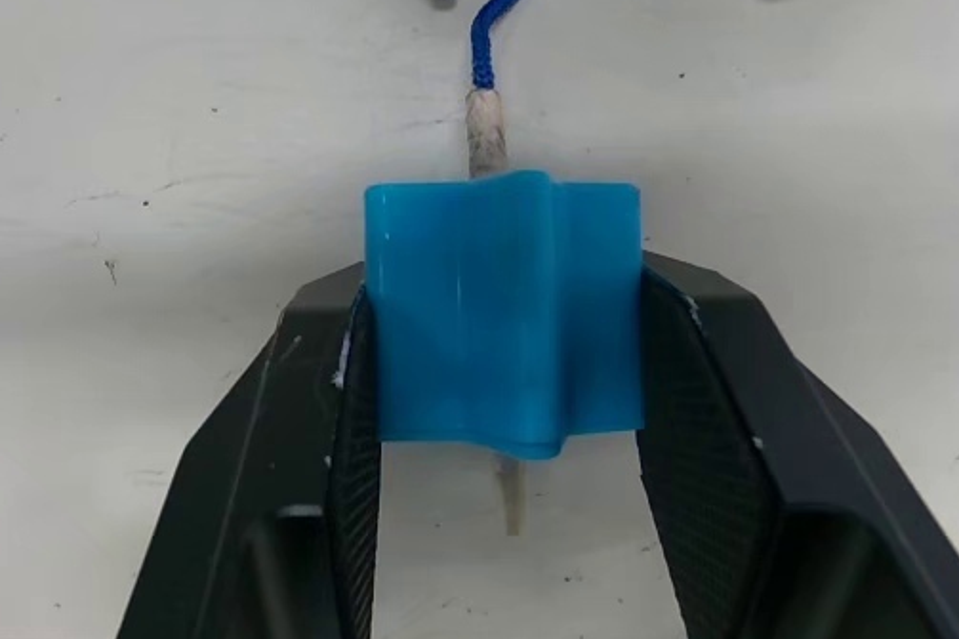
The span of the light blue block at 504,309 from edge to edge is 2.9 cm.
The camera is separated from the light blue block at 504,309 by 8.0 cm.
